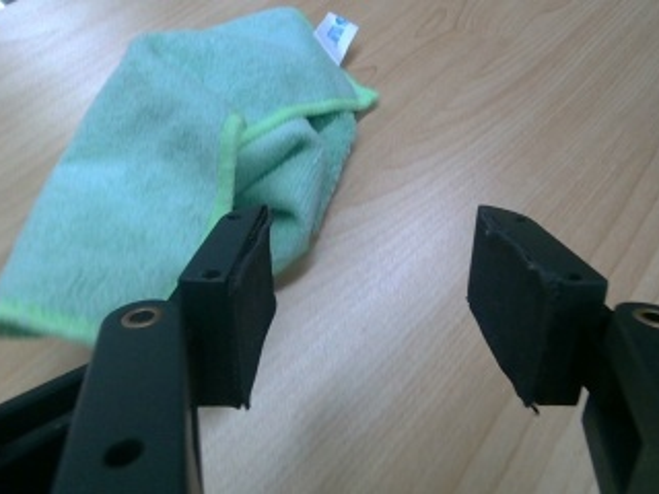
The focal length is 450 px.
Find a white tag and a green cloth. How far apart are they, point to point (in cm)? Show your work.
White tag: pixel (338, 31), depth ~ 25.6 cm
Green cloth: pixel (155, 173), depth ~ 16.5 cm
Gap across the image ~ 11.7 cm
Depth gap = 25.6 - 16.5 = 9.1 cm
Total distance = sqrt(gap across the image**2 + depth gap**2) = sqrt(11.7**2 + 9.1**2) = 14.8 cm
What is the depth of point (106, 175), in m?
0.164
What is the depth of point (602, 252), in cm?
20.2
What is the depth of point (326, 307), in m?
0.189
